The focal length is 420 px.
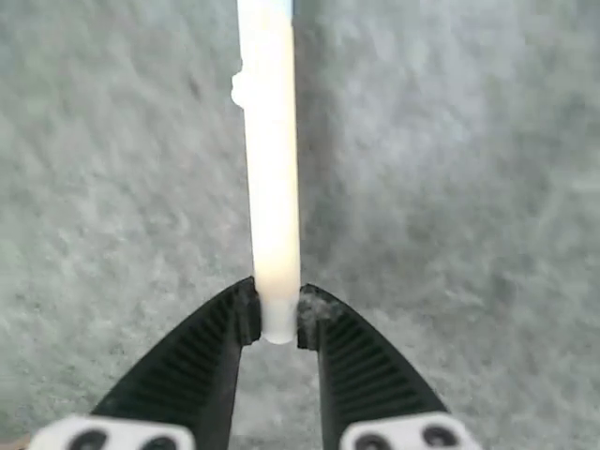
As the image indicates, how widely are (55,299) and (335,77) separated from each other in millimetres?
114

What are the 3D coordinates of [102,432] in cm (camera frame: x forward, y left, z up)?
(7.0, 3.4, -3.4)

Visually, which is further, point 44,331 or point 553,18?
point 44,331

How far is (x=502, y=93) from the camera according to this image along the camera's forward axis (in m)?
0.12

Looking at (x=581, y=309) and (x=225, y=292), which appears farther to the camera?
(x=581, y=309)

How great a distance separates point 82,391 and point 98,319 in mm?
31

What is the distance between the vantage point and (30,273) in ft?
0.45

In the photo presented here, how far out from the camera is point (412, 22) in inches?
4.53

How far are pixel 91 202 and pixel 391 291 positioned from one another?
100 mm

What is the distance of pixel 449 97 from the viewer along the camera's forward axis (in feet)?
0.40

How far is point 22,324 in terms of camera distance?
0.14 metres

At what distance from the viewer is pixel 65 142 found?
0.12 metres

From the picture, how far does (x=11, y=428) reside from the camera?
0.16 m

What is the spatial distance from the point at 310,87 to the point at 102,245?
0.08 m

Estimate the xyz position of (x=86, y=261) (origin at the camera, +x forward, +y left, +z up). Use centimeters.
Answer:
(13.6, 7.1, -1.1)

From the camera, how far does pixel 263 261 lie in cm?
11.7

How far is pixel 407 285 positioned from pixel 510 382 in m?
0.06

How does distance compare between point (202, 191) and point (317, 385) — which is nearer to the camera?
point (202, 191)

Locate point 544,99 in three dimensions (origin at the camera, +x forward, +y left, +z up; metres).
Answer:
(0.123, -0.068, 0.036)

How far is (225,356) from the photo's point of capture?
100mm

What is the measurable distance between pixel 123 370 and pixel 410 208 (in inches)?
4.48
